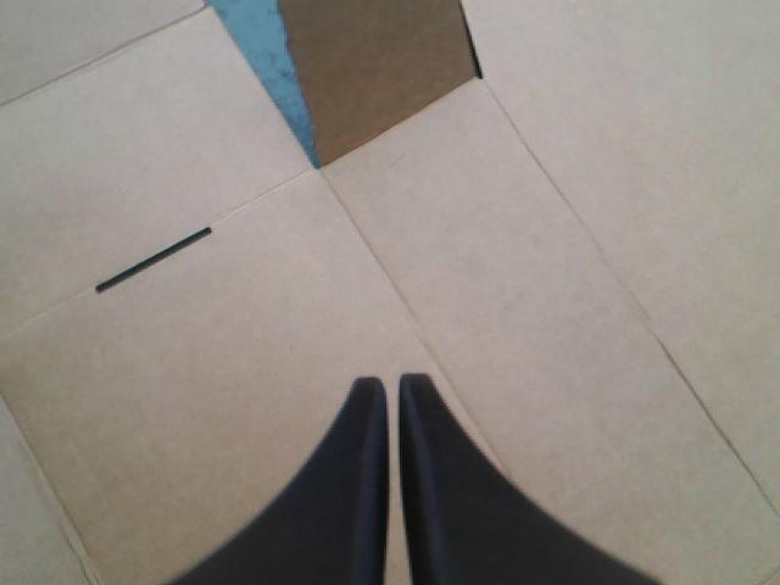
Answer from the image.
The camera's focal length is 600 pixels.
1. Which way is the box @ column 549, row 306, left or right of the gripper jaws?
Right
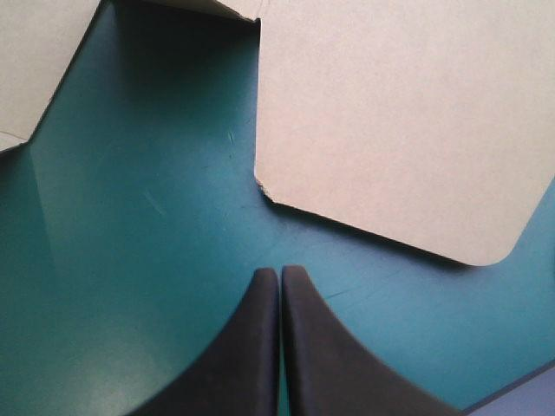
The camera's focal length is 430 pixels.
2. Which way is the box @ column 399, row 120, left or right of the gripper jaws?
Right
